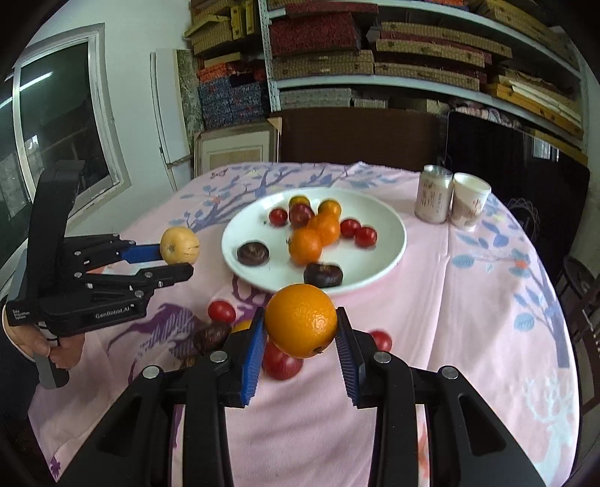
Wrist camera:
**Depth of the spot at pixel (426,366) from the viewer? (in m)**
Maybe 0.174 metres.

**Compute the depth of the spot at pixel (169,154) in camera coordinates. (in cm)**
Approximately 122.4 centimetres.

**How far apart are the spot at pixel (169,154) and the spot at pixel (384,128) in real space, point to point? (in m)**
About 1.291 metres, straight-line.

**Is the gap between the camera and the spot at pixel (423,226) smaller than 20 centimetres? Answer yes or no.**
no

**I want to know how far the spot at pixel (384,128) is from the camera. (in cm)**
Roughly 93.6 centimetres from the viewpoint.

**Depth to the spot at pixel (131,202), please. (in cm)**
The depth is 107.6 centimetres.

